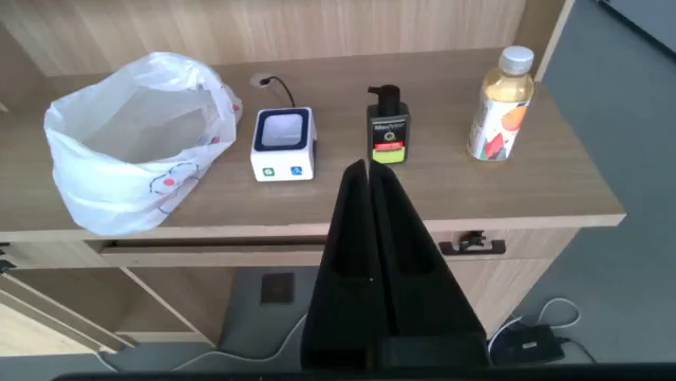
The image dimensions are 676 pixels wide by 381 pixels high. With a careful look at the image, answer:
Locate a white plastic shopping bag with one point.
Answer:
(133, 138)

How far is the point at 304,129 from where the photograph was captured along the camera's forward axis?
533 millimetres

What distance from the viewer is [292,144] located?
0.530 metres

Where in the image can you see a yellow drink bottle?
(502, 104)

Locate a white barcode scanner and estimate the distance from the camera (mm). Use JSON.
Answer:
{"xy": [284, 145], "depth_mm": 515}

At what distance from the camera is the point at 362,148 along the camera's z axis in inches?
22.66

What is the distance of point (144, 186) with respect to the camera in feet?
1.564

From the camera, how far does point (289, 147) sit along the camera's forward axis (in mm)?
509

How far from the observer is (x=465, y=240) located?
1.874 feet

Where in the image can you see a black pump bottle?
[386,126]

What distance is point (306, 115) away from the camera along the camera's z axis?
54.8 centimetres
